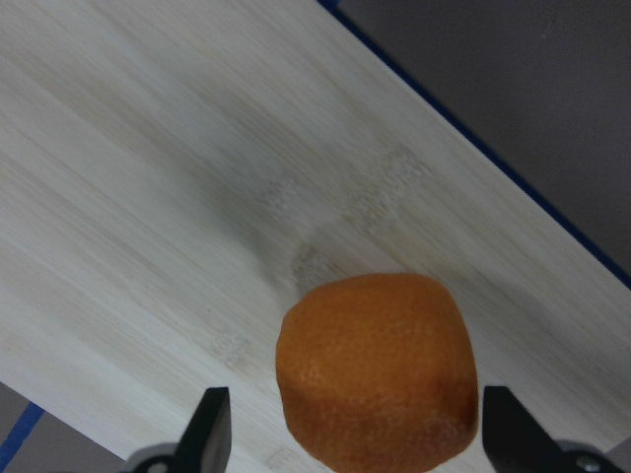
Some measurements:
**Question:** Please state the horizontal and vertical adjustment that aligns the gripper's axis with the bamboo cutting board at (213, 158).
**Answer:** 5.3 centimetres to the left; 8.7 centimetres up

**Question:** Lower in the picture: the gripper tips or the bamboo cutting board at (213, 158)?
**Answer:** the gripper tips

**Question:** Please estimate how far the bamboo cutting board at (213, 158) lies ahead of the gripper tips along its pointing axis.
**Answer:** 2.7 centimetres

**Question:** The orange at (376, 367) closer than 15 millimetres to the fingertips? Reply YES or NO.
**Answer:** NO

